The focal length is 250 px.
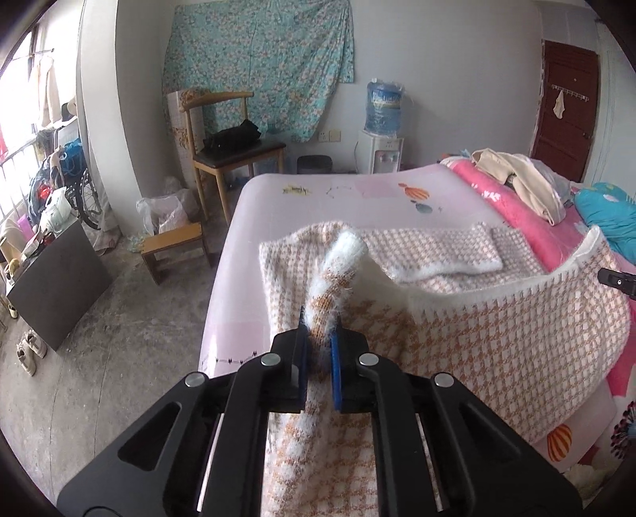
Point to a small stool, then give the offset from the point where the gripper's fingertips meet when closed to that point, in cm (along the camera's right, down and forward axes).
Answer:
[173, 237], offset (-61.9, -10.5, 77.7)

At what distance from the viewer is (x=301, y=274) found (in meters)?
0.319

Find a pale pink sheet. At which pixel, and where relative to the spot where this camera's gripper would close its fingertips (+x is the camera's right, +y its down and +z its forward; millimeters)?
(358, 191), offset (91, -182, 430)

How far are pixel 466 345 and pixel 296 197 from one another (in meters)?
0.459

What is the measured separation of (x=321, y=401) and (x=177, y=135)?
1619 millimetres

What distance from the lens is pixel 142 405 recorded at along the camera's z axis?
533mm

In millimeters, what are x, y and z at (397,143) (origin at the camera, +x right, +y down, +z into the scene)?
(549, -780, 1548)

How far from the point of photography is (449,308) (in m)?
0.137

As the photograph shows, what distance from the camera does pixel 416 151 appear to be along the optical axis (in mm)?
1794

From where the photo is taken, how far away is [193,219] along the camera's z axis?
1.313 meters

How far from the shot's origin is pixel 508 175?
54.2cm

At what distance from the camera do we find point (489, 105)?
1.531 metres

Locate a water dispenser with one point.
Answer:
(382, 131)

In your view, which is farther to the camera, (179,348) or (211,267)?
(211,267)

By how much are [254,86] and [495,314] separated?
1734 millimetres

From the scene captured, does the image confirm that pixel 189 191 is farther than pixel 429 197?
Yes

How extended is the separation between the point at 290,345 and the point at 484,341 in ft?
0.428

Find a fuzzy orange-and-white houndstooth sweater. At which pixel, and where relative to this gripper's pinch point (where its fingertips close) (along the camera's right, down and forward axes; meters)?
(497, 338), offset (0.124, 0.024, 0.000)

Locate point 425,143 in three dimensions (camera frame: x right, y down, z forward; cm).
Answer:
(87.9, -91.9, 175.1)

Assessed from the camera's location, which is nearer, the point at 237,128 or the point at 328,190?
the point at 328,190

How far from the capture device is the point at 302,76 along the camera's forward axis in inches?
52.41

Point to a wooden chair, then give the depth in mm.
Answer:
[231, 155], 1000 mm
